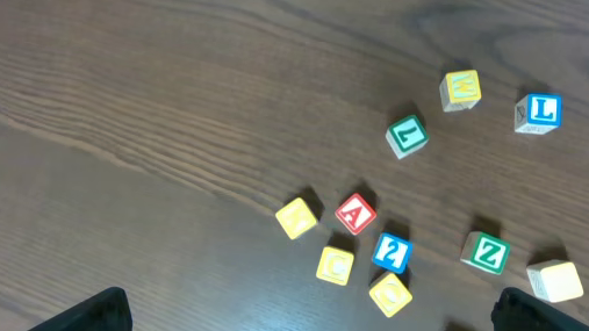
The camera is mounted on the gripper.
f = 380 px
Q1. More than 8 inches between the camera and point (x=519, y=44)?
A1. yep

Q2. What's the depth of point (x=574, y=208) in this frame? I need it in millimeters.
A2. 357 millimeters

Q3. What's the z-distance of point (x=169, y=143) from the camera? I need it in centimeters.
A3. 43.0 centimeters

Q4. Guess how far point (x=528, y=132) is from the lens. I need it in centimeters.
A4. 37.2 centimeters

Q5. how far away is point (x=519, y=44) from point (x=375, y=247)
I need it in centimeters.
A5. 26.6 centimeters

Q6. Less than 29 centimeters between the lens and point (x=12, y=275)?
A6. nope

